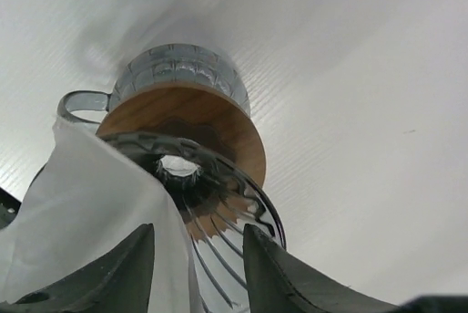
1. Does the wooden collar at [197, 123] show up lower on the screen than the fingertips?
no
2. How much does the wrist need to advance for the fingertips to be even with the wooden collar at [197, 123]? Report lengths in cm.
approximately 6.5 cm
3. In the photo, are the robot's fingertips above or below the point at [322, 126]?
below
